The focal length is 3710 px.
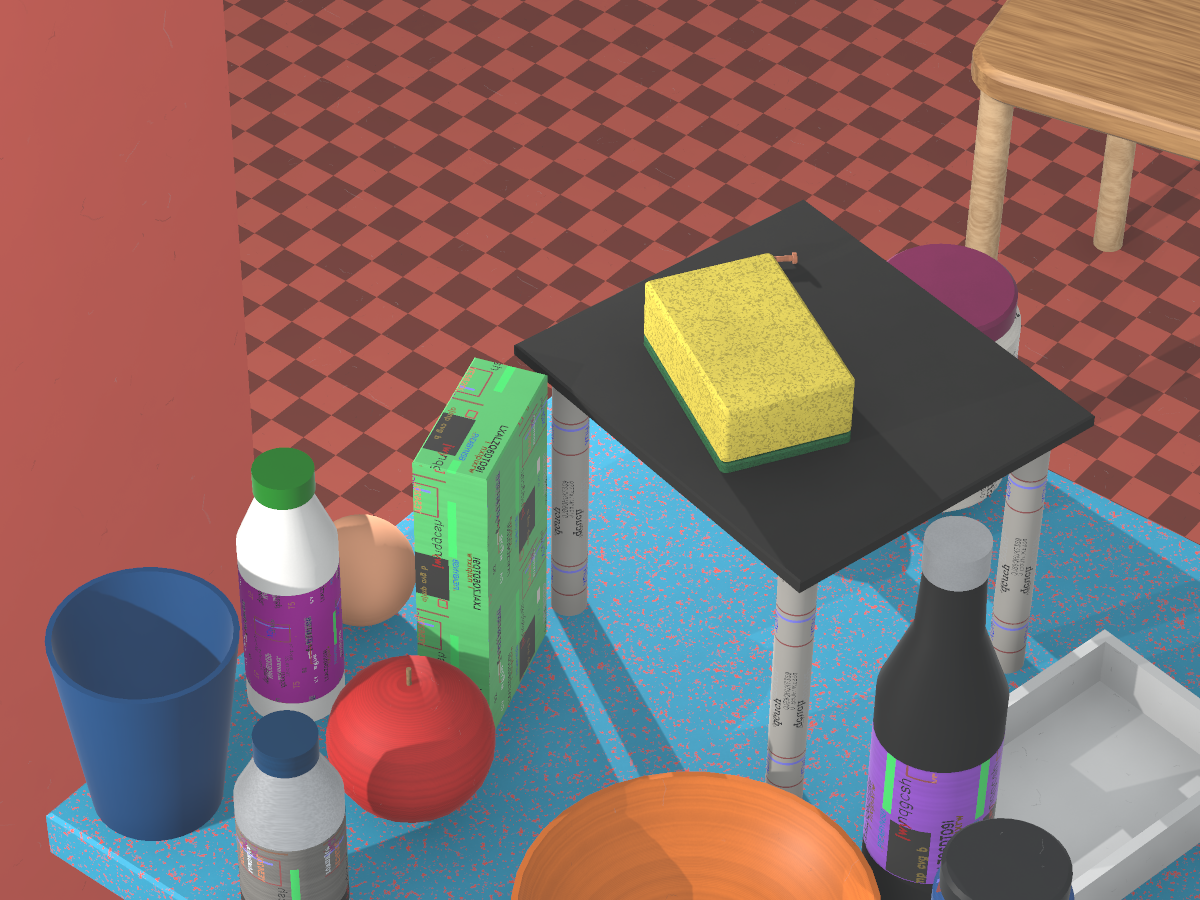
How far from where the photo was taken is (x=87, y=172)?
220.9 centimetres

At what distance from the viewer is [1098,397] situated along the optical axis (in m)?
3.388

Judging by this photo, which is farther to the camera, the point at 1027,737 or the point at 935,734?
the point at 1027,737

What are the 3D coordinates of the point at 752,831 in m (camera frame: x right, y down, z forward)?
(0.072, 0.181, 1.761)

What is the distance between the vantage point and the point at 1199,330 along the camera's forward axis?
346.0 cm

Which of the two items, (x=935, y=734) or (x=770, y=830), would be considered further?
(x=770, y=830)

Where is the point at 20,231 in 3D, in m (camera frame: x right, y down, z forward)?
(-0.340, -0.128, 2.180)

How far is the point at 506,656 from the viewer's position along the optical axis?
5.993 feet

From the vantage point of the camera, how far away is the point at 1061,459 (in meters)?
3.324

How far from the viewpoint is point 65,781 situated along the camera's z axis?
97.51 inches

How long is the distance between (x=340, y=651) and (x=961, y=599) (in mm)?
361

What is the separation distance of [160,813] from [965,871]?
0.406m

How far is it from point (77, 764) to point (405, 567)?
678 mm

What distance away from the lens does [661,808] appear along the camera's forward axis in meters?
1.764

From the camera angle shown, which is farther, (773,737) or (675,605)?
(675,605)

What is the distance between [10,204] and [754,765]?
24.19 inches

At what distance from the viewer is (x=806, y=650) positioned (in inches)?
68.30

